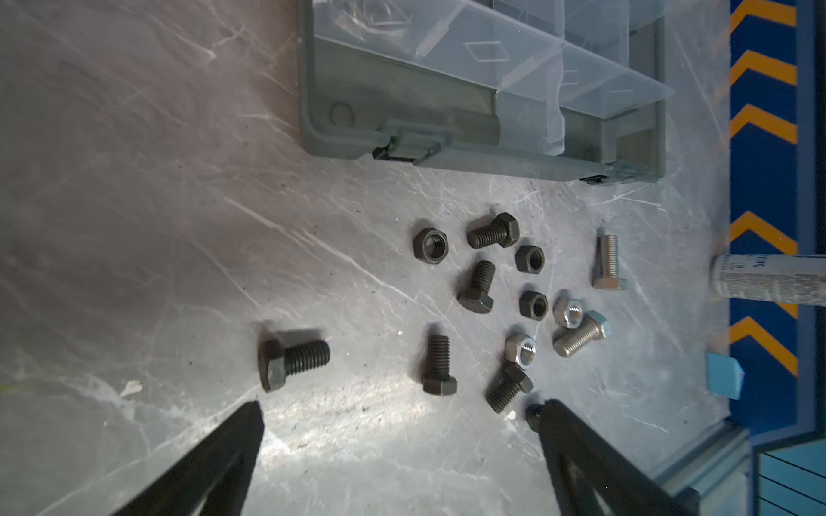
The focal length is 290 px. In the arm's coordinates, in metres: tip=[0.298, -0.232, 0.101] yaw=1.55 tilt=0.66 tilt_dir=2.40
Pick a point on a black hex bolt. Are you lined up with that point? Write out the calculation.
Black hex bolt: pixel (293, 362)
Where the gripper would land if it went straight down: (331, 346)
Offset right in the picture: about -0.023 m
Offset up in the picture: about 0.000 m
Picture right, in the arm's axes = (cos(yaw), sin(yaw)) = (cos(1.55), sin(1.55)) = (0.021, 1.000)
Picture up, in the arm's axes = (-sin(yaw), cos(yaw)) = (-1.000, 0.021)
Move = offset right * picture right + offset up * picture up = -0.023 * (0.021, 1.000) + 0.000 * (-1.000, 0.021) = (0.000, -0.023) m
New position = tip + move = (0.298, -0.232) + (0.000, -0.023) = (0.298, -0.255) m
Length of the move = sqrt(0.000^2 + (-0.023)^2) = 0.023 m
Lined up (within 0.02 m)? 0.023 >= 0.02, so no
